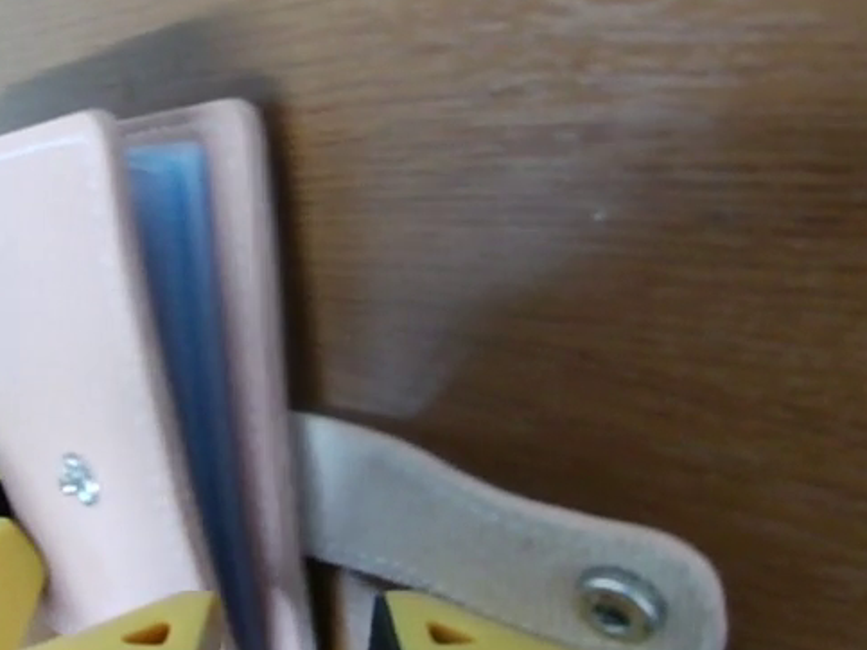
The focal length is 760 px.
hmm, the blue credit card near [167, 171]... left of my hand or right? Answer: The blue credit card near [167, 171]? left.
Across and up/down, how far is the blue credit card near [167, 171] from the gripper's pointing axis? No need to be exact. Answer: It's 2 cm to the left and 5 cm up in the gripper's frame.
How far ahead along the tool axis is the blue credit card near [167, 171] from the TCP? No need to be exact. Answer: 3 cm or so.
